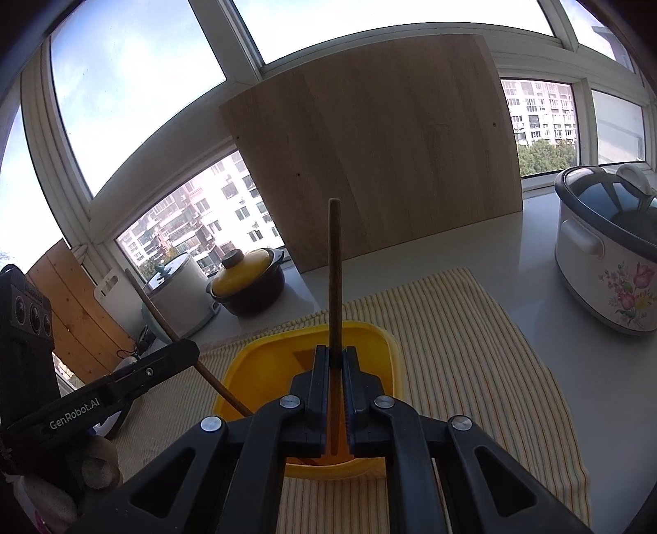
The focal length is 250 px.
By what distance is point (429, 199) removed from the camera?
459 millimetres

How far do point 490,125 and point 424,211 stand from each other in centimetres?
24.5

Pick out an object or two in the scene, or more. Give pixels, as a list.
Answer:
- floral rice cooker (608, 255)

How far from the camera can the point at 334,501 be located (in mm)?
192

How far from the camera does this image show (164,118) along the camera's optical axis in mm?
405

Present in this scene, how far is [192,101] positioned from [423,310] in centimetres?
62.5

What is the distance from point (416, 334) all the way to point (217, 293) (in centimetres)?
38.8

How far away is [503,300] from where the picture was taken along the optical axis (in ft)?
1.009

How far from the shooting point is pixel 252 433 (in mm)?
63

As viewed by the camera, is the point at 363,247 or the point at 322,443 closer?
the point at 322,443

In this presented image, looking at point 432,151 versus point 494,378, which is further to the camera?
point 432,151

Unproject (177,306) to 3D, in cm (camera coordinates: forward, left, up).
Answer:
(49.9, 34.9, -4.8)

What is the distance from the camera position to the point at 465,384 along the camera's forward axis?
0.243 m

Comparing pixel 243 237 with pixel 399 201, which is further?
pixel 243 237

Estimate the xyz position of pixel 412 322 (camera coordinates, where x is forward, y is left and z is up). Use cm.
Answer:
(34.5, -11.7, -5.3)

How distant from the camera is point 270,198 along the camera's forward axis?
47.8 cm

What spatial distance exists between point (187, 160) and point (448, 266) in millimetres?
583

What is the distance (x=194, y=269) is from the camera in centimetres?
54.5
